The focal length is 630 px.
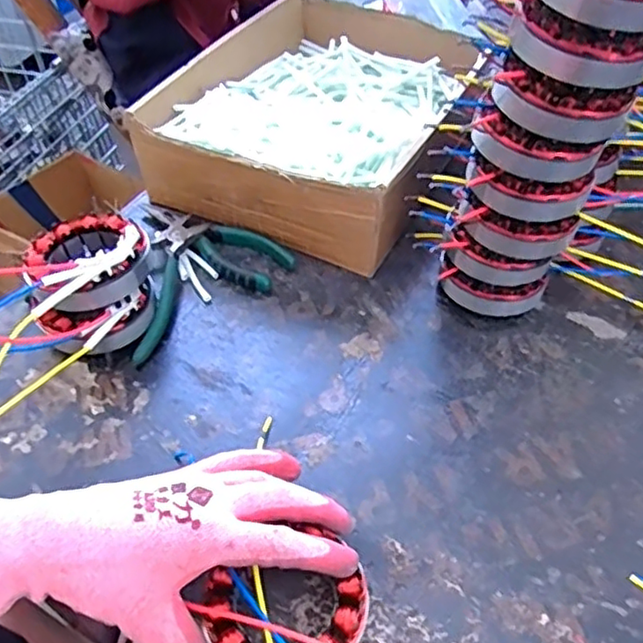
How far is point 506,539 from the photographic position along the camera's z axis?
0.380 metres

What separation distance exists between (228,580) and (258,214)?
311mm

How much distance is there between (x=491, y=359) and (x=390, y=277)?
11.8 centimetres

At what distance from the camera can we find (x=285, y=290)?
20.83 inches

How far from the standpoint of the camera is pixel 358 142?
567mm

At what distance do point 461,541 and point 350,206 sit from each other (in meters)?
0.260

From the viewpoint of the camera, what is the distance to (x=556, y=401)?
0.452m

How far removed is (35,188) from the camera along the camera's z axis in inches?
43.48

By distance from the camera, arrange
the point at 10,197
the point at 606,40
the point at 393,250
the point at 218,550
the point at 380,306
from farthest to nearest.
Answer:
the point at 10,197, the point at 393,250, the point at 380,306, the point at 606,40, the point at 218,550

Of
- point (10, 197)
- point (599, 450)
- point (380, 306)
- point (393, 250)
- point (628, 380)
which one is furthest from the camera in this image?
point (10, 197)

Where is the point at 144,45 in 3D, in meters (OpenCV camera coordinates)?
(-0.275, -0.429, 1.015)

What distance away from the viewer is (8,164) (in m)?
1.170

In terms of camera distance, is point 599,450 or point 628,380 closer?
point 599,450

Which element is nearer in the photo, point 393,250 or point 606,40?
point 606,40

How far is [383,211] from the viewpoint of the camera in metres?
0.496

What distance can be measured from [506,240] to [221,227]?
0.246 metres

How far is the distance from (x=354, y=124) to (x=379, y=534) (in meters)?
0.362

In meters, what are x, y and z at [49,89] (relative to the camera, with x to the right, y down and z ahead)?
(-0.507, -0.432, 1.220)

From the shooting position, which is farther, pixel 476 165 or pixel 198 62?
pixel 198 62

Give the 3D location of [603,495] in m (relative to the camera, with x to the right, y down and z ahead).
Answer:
(0.184, 0.113, 0.399)

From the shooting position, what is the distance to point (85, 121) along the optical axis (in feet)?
4.240

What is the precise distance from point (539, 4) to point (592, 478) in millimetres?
292

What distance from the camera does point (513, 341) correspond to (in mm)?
494
